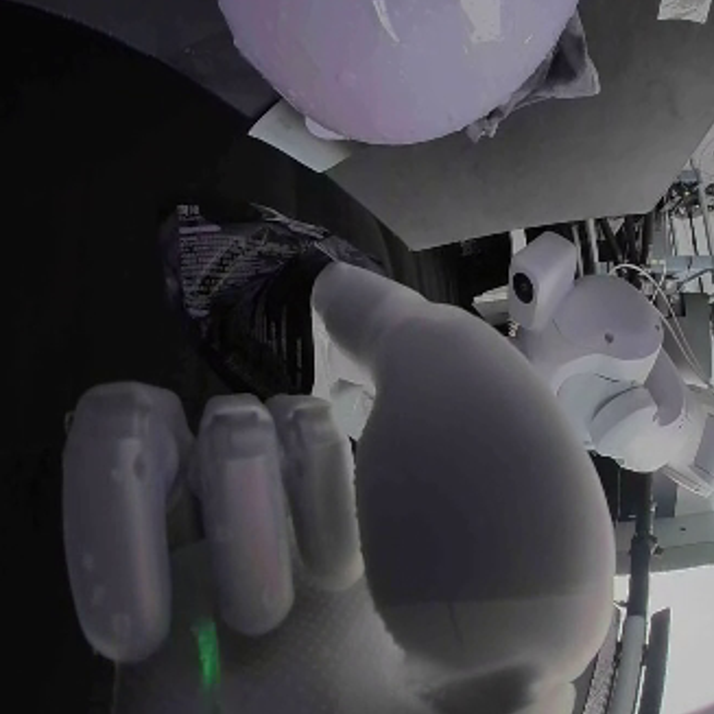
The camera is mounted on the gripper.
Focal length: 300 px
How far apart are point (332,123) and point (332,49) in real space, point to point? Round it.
Approx. 0.05 m.
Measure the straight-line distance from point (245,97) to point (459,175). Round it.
Approx. 0.33 m.
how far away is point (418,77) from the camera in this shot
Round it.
Approx. 0.09 m.
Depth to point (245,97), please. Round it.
Approx. 0.26 m.
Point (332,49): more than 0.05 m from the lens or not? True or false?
True.
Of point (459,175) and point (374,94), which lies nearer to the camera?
Point (374,94).
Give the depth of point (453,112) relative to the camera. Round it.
Approx. 0.11 m.
